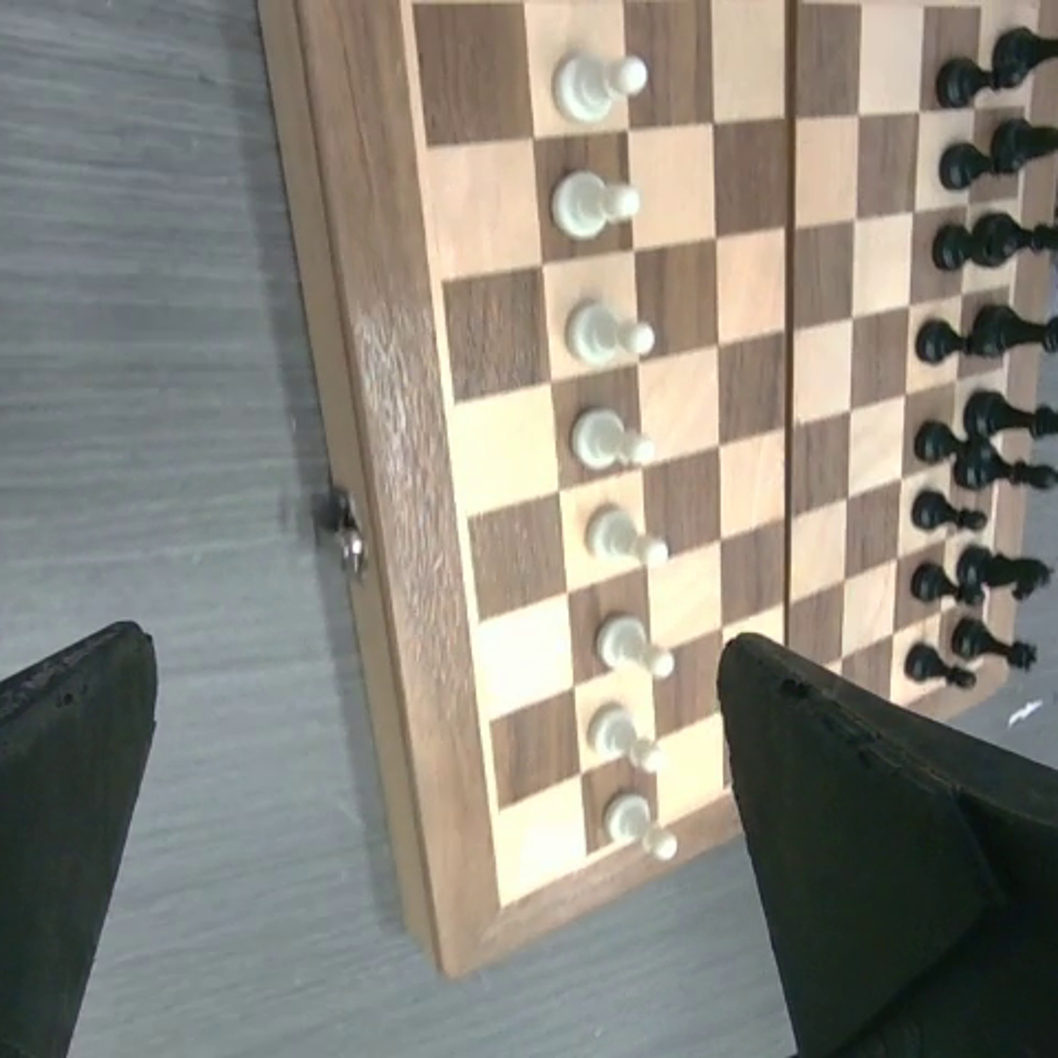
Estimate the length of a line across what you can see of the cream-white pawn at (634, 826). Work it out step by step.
Physical size ~ 2.2 cm
Edges: (615, 801), (659, 859)
Apparent size = sqrt((659 - 615)**2 + (859 - 801)**2) = 73 px
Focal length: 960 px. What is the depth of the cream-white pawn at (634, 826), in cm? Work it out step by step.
Distance = focal length * physical size / apparent size = 960 * 2.2 / 73 = 28.9 cm
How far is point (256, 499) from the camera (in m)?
0.250
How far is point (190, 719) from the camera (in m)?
0.254
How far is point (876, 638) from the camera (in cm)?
35.6
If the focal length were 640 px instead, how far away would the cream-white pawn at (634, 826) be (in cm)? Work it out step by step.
Distance = focal length * physical size / apparent size = 640 * 2.2 / 73 = 19.3 cm
